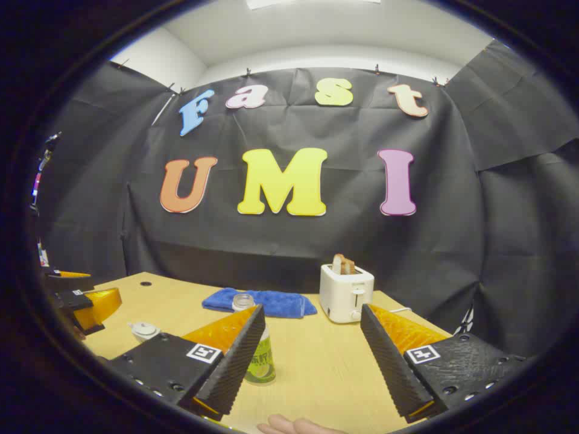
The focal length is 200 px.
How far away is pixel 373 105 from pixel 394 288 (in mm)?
1004

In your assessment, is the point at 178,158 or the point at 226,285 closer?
the point at 226,285

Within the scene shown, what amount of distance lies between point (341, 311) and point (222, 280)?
0.516m

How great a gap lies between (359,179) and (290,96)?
66.4 centimetres

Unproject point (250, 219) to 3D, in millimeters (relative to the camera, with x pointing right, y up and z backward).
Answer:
(-157, -9, -770)

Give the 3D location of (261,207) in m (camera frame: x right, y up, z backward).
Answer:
(-0.114, 0.045, -0.777)

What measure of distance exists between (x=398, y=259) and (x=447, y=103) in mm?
1068

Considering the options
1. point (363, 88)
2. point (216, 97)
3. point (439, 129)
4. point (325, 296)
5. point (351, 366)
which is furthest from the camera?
point (216, 97)

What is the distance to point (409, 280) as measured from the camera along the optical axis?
2.031ft

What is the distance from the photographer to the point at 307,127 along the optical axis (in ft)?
2.669

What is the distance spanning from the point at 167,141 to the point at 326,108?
0.981 meters

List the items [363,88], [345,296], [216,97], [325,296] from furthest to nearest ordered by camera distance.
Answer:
[216,97], [363,88], [325,296], [345,296]

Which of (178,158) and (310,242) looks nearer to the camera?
(310,242)

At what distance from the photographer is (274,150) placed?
2.667 feet

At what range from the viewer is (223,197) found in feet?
2.645

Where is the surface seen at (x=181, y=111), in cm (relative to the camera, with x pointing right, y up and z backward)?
(-80.3, 83.9, -102.0)

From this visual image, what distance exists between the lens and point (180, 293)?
617mm

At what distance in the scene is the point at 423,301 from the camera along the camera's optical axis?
0.578 m

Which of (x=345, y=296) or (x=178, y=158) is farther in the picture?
(x=178, y=158)

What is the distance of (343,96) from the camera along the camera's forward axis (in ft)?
2.695

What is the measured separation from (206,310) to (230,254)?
28.9 cm

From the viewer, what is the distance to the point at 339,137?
0.769 metres

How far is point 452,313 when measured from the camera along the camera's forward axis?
0.507 meters
